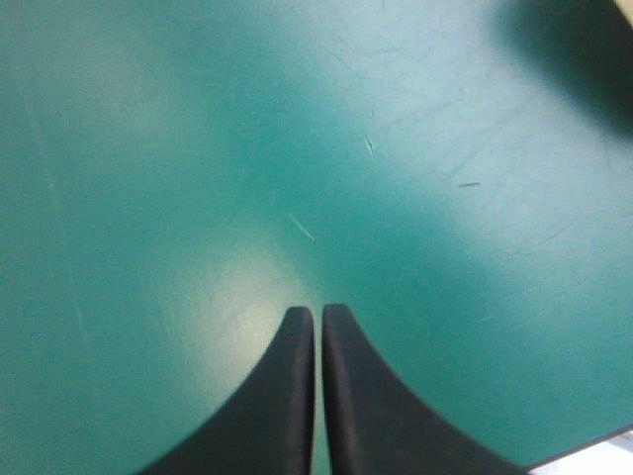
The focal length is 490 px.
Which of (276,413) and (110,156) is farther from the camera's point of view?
(110,156)

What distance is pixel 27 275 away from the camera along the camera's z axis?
29.1 centimetres

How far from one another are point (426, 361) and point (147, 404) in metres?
0.156

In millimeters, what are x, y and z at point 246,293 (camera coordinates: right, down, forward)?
(-35, 43, 259)

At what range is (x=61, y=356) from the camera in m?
0.287

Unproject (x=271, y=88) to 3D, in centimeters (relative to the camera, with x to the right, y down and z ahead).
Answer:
(-2.1, -6.4, 25.2)

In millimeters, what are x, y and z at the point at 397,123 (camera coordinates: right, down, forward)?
(41, -44, 238)

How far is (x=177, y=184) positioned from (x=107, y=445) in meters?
0.156

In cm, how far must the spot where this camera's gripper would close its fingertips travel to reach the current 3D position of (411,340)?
13.2

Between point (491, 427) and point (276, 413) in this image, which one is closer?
point (276, 413)

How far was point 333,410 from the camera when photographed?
87 mm

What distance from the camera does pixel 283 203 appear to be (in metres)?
0.252

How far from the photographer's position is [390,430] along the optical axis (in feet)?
0.222

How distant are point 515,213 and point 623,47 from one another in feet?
0.274

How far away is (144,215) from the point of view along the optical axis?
27.1 cm

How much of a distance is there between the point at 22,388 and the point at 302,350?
27.5cm

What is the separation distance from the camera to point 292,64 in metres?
0.249

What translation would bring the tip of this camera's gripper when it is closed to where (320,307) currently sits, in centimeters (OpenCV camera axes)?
(0.3, 1.7, 13.0)

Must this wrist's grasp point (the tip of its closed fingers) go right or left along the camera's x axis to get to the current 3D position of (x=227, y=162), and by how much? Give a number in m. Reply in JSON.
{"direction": "left", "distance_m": 0.046}

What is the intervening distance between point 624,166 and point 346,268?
0.432 feet

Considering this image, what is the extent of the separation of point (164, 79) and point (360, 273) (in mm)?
148

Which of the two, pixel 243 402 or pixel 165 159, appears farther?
pixel 165 159

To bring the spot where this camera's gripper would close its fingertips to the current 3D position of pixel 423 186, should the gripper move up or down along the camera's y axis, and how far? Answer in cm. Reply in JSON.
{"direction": "up", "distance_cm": 4.4}

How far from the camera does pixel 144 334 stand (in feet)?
0.899

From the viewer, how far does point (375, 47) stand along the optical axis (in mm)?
239
